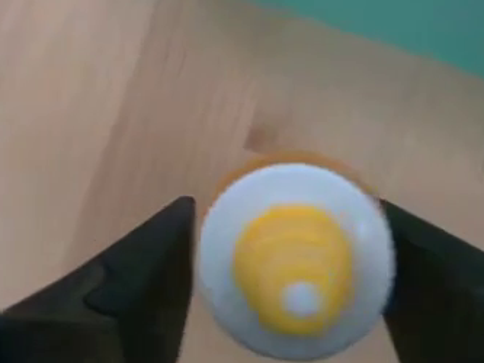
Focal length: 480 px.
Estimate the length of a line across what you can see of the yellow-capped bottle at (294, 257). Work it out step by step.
Actual size ≈ 2.8 cm
Endpoints: (198, 257), (393, 257)
Size in the image = 393 - 198 = 195 px
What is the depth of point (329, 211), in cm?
6.5
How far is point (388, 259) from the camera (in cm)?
6.7
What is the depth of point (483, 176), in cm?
15.1
